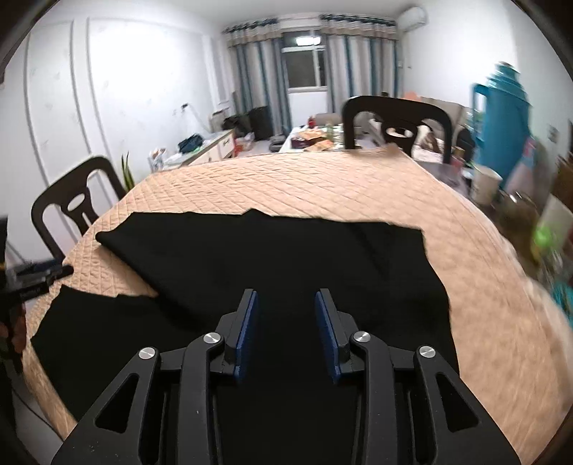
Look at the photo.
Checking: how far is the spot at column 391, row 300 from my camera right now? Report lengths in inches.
Estimated at 8.1in.

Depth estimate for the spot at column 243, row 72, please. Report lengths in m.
Its depth is about 3.182m.

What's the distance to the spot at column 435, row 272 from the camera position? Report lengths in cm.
23.1cm from the camera.

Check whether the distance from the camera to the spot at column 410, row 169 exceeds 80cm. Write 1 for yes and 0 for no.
0

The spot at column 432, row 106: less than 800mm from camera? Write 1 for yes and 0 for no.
1

